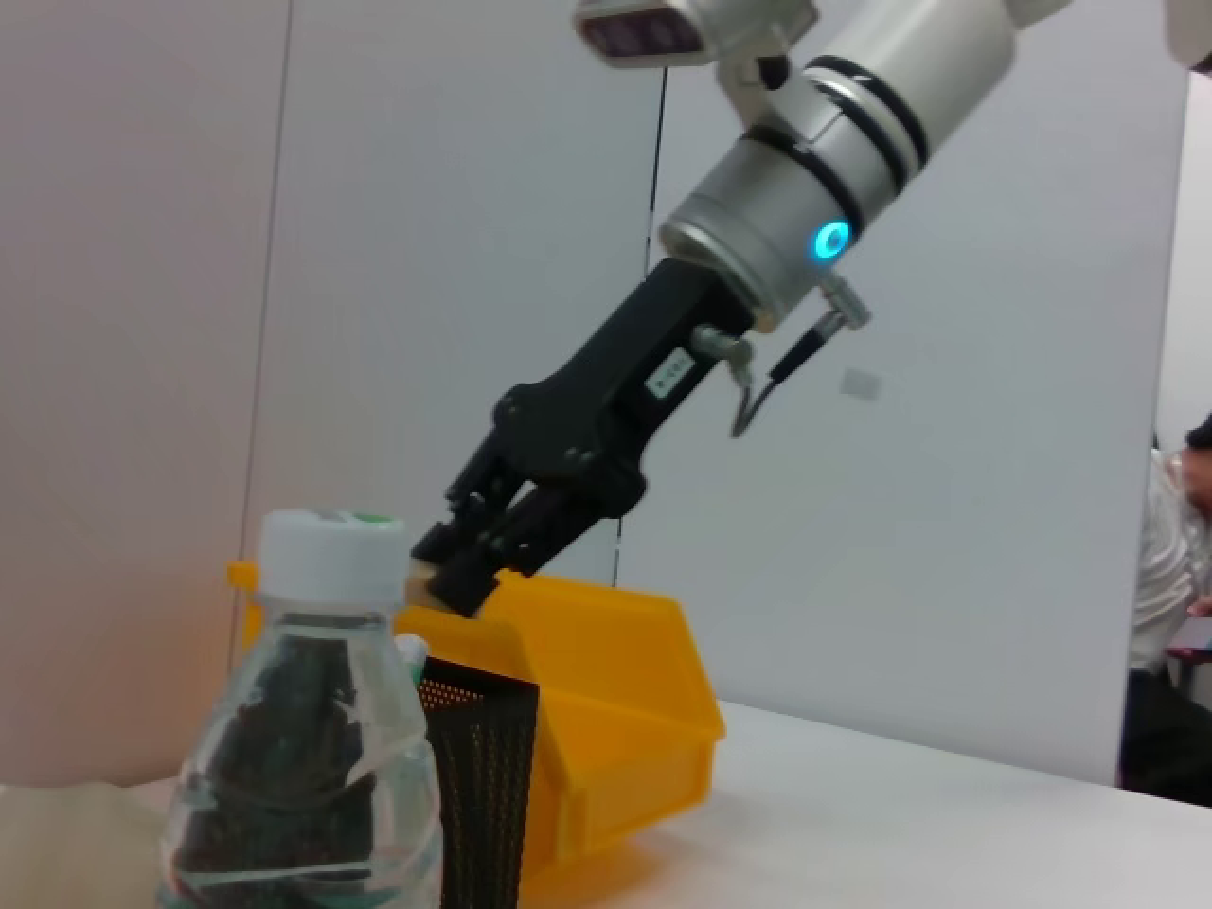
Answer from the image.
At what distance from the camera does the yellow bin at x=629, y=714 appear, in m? 0.599 meters
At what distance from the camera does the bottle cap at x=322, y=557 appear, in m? 0.239 meters
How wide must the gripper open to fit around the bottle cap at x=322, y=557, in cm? 1.9 centimeters
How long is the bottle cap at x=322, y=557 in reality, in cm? 3.1 centimeters
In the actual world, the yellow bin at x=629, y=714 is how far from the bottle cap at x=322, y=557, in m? 0.385 meters
